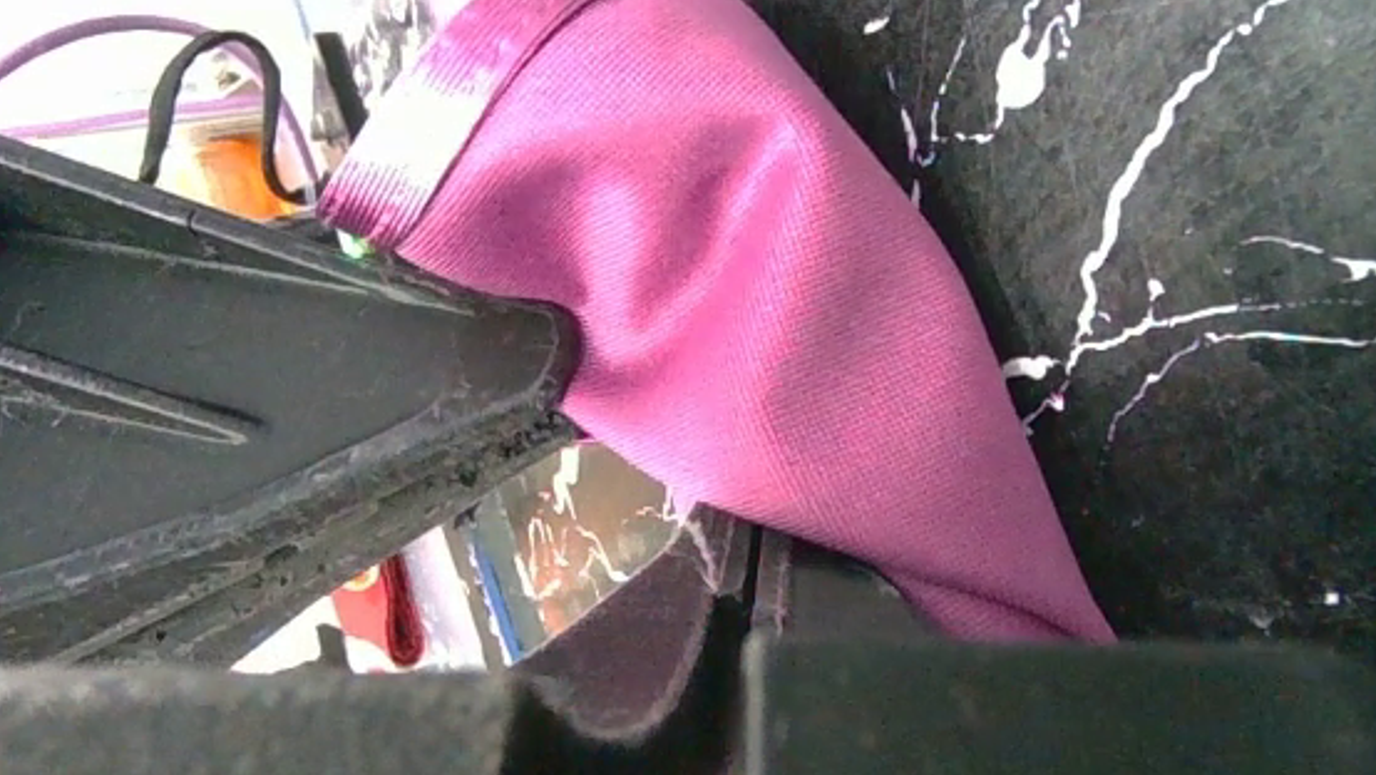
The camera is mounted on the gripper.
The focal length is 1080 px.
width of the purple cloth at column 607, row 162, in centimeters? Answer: 4.2 cm.
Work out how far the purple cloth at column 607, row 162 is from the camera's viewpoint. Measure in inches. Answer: 4.2 in.
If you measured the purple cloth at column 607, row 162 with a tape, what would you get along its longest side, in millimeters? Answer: 80 mm.
